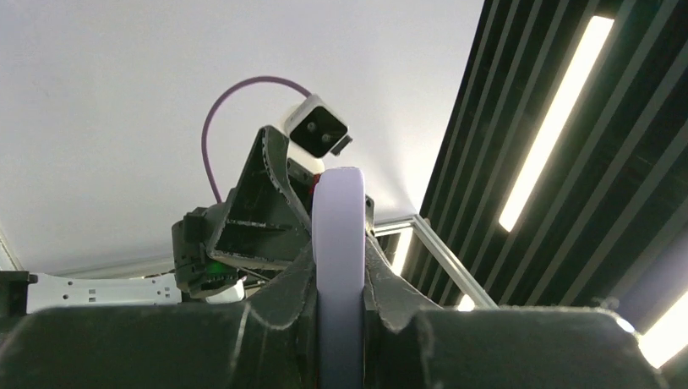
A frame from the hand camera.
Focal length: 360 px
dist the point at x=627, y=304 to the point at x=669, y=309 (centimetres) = 16
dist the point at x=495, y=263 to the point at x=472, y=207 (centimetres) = 43
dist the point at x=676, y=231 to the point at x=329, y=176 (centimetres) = 189
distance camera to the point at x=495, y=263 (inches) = 96
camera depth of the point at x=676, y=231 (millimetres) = 1422
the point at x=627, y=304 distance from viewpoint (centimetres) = 163
